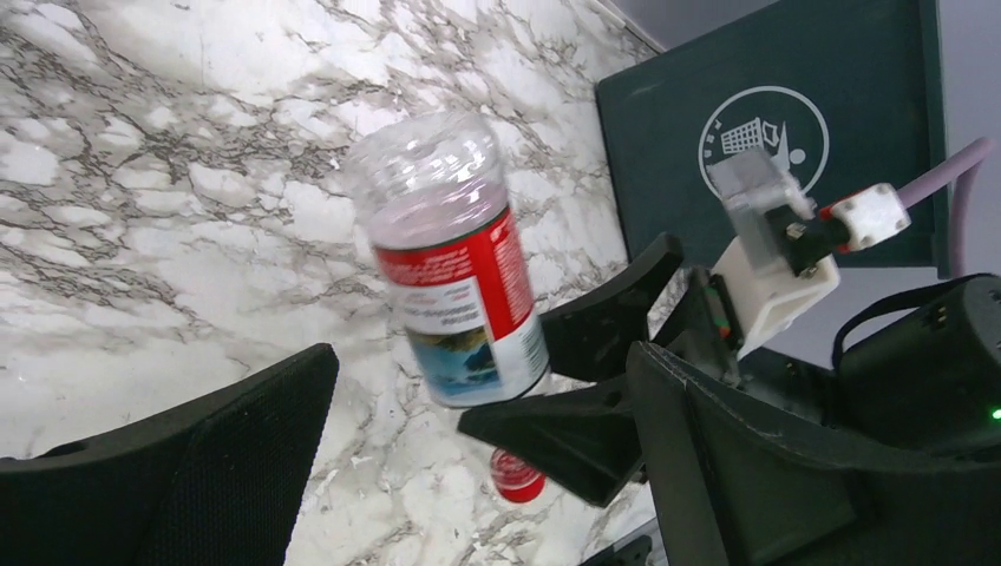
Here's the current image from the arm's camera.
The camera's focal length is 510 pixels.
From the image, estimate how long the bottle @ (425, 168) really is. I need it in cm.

12.7cm

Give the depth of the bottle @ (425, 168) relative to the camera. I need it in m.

0.191m

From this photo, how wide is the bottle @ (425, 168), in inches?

2.2in

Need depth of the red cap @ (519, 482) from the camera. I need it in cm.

29.6cm

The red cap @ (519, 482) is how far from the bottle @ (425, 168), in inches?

7.6in

